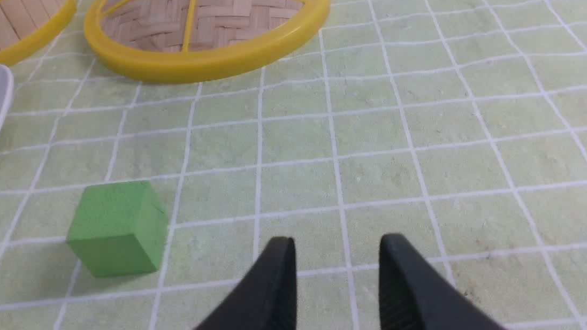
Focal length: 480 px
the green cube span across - 52 millimetres.
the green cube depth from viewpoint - 235 millimetres.
